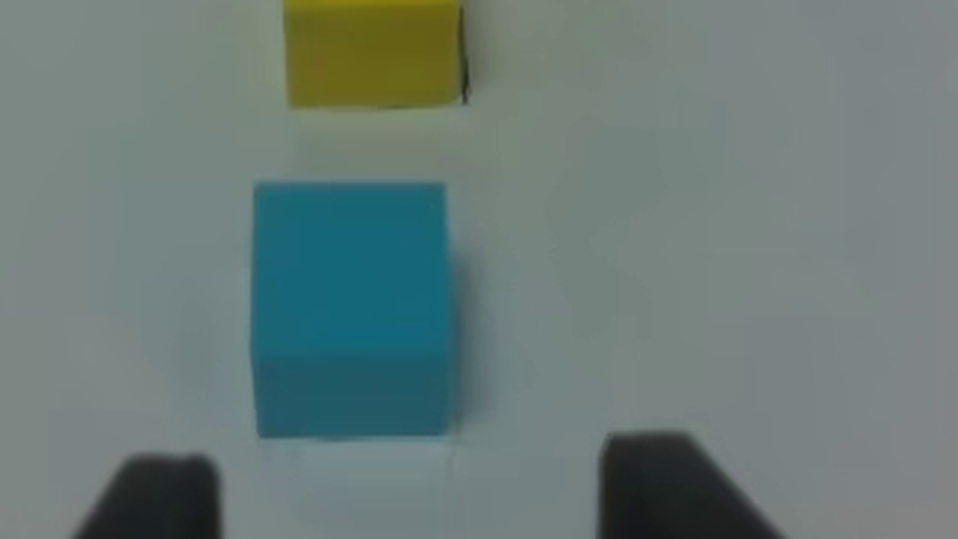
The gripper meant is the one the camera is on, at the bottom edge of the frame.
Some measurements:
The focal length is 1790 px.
Prompt: How far must I push the gripper forward so the fingertips line up with the blue cube seen at <349, 301>?
1. 220 mm
2. 111 mm
3. 436 mm
Response: 1

